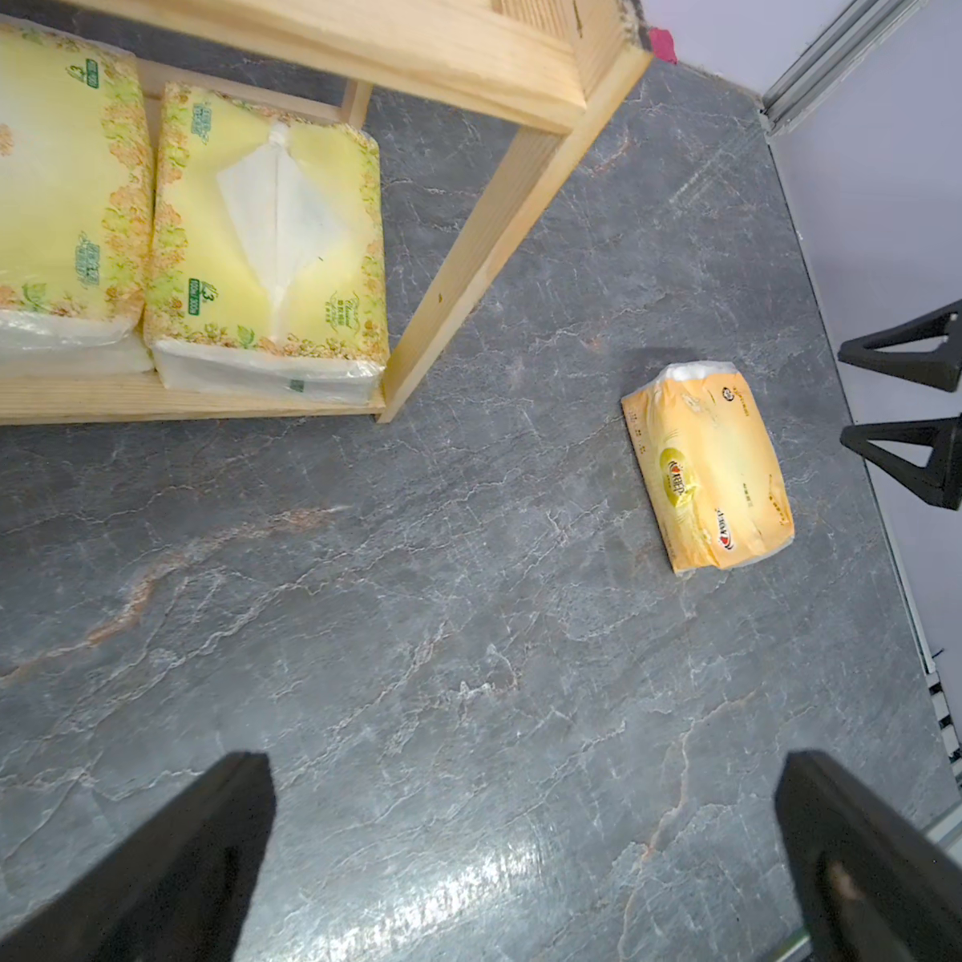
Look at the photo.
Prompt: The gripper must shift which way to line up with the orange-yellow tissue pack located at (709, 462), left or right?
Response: Right

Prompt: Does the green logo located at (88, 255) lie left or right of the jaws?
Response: Left

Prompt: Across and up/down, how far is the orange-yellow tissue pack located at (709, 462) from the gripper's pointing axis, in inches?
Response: Right: 5.2 in, down: 2.8 in

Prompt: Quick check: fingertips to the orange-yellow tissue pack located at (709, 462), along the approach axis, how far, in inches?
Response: 10.5 in

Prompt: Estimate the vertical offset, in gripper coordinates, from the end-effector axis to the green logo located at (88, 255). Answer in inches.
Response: Up: 2.5 in

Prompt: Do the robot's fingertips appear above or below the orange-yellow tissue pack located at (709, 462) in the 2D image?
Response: Below

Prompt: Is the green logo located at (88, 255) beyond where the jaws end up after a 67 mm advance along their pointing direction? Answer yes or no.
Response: Yes

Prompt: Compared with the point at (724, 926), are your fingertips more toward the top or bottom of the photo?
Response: Top

